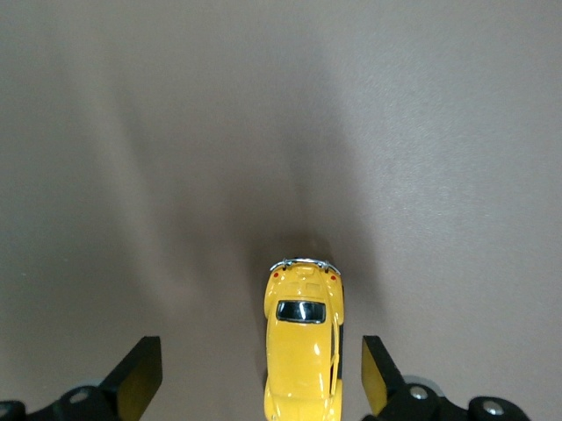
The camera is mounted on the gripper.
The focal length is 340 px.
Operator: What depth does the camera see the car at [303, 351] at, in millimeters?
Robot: Maybe 178 millimeters.
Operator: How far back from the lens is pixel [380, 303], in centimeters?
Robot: 20.4 centimeters.
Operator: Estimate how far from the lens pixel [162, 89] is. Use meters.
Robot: Close to 0.202 meters.
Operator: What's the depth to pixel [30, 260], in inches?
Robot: Somewhere near 9.2 inches.
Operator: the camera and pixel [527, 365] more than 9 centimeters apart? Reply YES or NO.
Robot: YES
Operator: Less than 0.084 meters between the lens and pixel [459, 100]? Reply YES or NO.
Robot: NO
